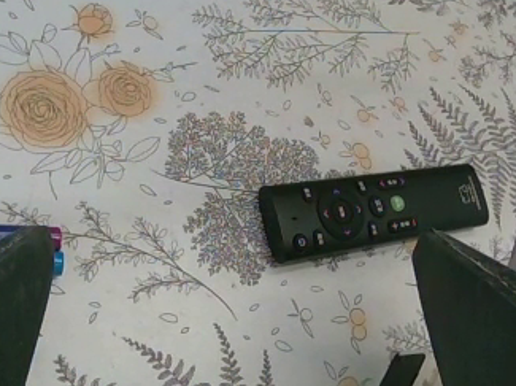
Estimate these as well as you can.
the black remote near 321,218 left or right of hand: Right
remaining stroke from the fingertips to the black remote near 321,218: 4.0 in
